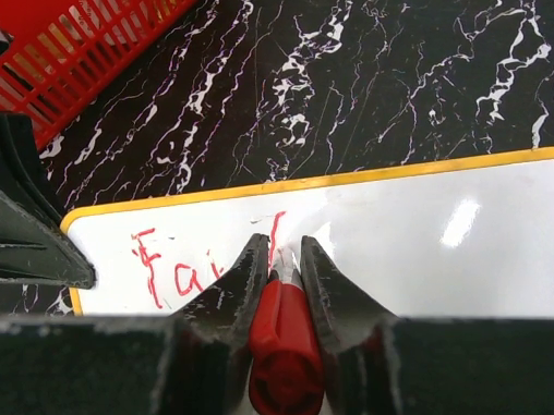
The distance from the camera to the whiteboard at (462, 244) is 210 mm.
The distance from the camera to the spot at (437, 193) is 210 mm.
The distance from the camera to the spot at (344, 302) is 89 mm.
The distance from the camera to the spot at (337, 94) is 450 mm.
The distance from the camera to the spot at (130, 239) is 258 mm.
